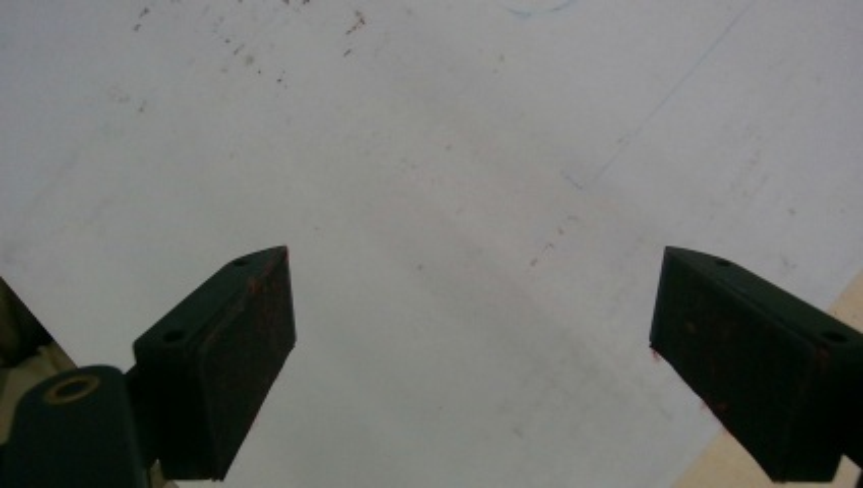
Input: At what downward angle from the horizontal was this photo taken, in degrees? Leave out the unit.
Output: 81
